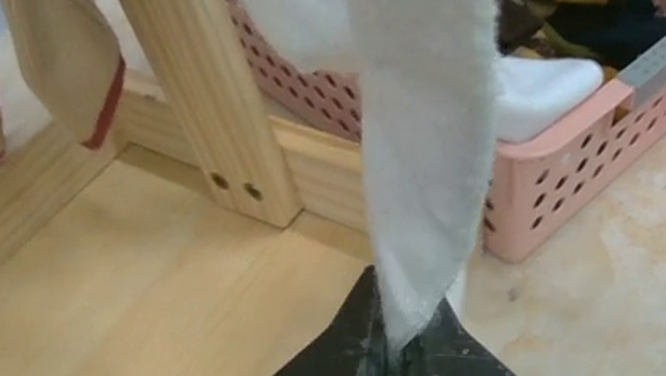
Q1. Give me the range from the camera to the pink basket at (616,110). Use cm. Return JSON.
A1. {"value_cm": 30.9}

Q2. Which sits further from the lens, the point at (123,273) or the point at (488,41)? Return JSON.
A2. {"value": "point at (123,273)"}

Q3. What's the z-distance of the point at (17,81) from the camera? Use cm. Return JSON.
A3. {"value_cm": 51.9}

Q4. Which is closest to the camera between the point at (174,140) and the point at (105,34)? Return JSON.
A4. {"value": "point at (105,34)"}

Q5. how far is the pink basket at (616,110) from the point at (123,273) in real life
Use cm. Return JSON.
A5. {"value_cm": 24.7}

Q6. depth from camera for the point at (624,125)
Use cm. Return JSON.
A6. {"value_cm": 32.6}

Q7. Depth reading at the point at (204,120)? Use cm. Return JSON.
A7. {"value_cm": 33.7}

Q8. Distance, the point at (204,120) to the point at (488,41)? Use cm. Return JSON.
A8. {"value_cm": 26.9}

